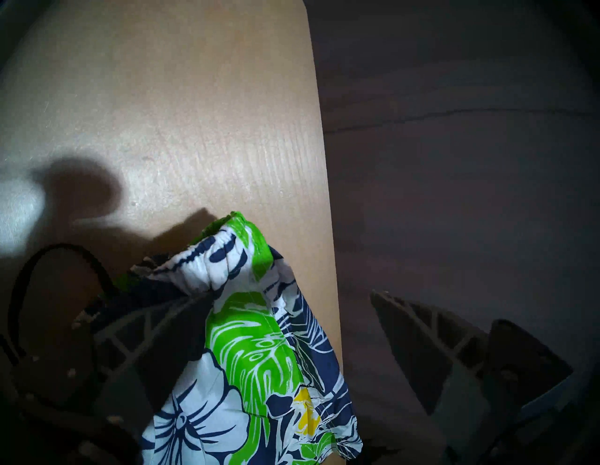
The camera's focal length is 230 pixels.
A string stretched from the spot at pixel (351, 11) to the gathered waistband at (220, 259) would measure 86.1 centimetres.
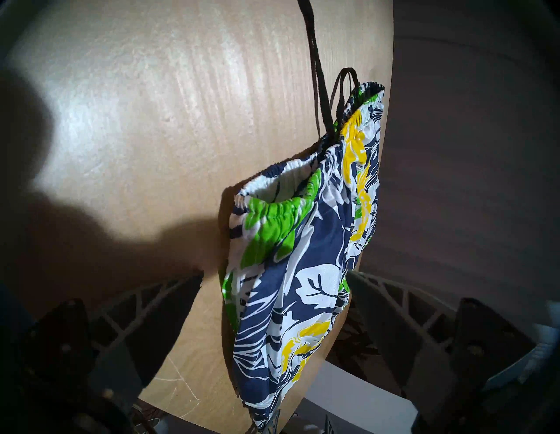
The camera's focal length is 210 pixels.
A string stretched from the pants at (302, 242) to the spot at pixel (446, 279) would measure 136.1 centimetres.
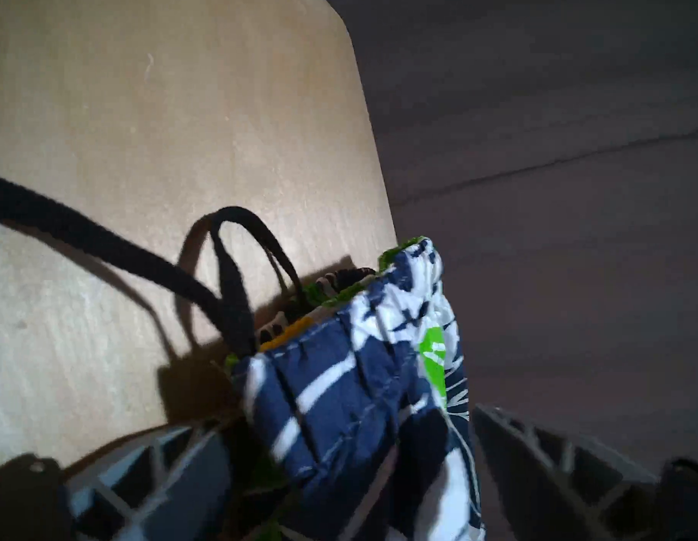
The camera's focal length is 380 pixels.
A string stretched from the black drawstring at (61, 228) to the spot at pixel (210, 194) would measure 5.7 centimetres.
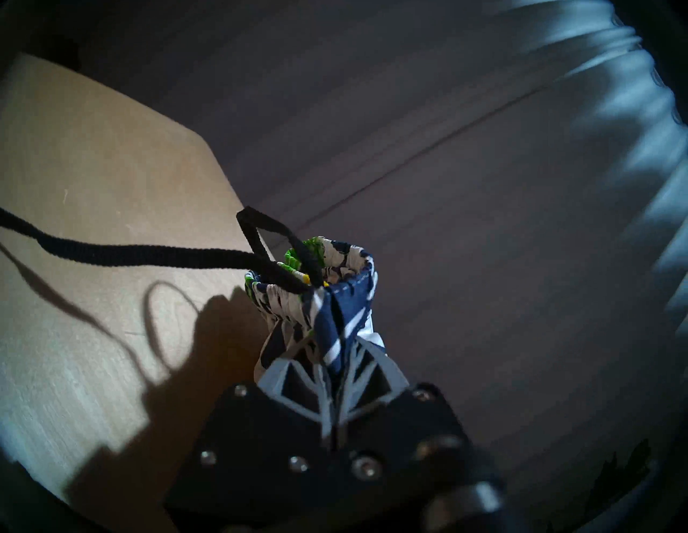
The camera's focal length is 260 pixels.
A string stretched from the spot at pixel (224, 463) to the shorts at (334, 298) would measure 6.1 centimetres.
